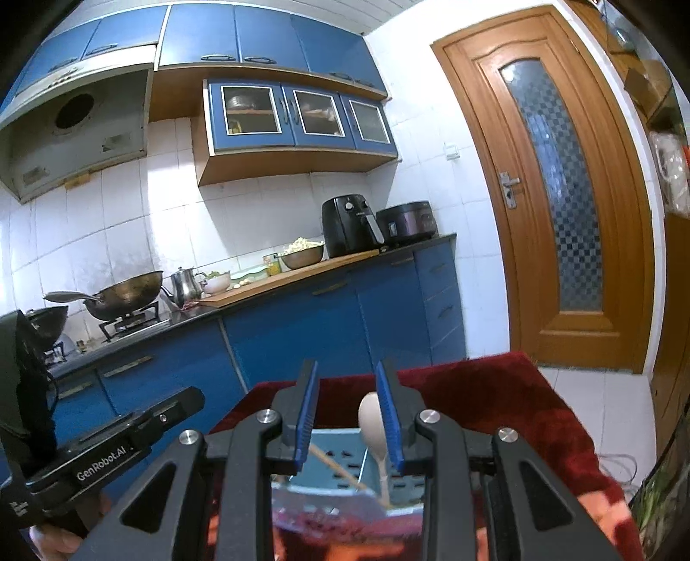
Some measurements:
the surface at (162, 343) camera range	534 millimeters
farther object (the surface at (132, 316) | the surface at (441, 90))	the surface at (441, 90)
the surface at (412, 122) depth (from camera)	1275 millimeters
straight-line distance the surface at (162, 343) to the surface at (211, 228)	696 millimeters
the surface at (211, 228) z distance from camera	1059 millimeters
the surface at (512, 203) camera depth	1049 millimeters
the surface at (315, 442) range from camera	215 millimeters
